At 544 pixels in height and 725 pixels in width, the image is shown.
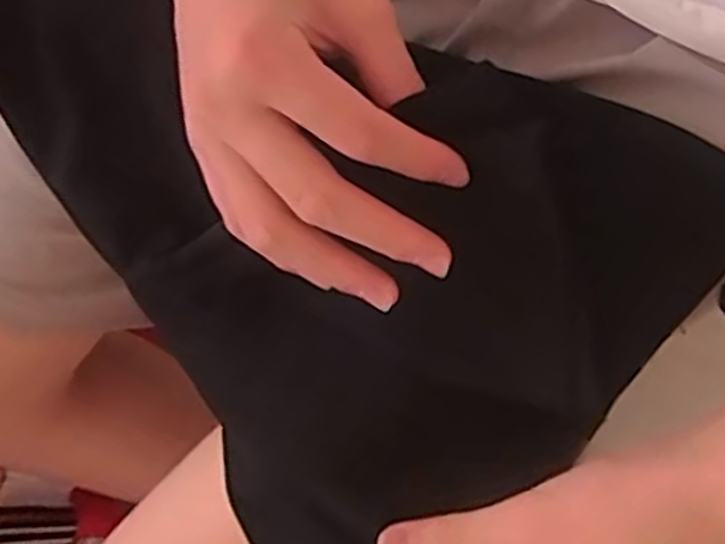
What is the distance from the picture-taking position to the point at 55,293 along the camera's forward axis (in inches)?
17.66

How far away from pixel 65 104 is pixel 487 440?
0.798 ft

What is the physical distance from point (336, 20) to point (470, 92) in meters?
0.102

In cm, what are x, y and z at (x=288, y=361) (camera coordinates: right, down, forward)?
(-3.0, 3.7, 36.1)

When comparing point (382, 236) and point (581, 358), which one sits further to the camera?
point (581, 358)

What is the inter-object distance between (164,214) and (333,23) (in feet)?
0.437

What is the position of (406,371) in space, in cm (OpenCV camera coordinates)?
(2.0, 4.1, 35.2)

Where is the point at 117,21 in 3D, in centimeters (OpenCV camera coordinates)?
(-11.3, -11.8, 39.5)

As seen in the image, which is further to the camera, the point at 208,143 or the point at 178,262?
the point at 178,262

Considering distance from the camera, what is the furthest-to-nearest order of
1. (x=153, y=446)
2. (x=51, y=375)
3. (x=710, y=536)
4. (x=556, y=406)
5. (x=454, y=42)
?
1. (x=153, y=446)
2. (x=51, y=375)
3. (x=454, y=42)
4. (x=556, y=406)
5. (x=710, y=536)

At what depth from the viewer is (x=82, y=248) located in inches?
16.88

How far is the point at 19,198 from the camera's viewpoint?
0.423 m

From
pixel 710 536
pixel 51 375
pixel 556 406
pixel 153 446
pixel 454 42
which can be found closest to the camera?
pixel 710 536

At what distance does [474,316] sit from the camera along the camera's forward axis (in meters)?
0.355

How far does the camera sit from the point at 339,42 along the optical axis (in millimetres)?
297

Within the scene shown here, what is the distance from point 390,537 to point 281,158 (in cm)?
15.1

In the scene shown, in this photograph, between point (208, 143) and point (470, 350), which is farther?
point (470, 350)

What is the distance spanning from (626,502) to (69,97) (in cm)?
29.8

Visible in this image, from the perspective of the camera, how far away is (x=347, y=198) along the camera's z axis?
0.289 metres

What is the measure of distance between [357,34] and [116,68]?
0.484ft

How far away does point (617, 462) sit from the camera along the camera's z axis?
0.303 m

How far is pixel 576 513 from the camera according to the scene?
0.299 meters

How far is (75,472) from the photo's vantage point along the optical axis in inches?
22.08
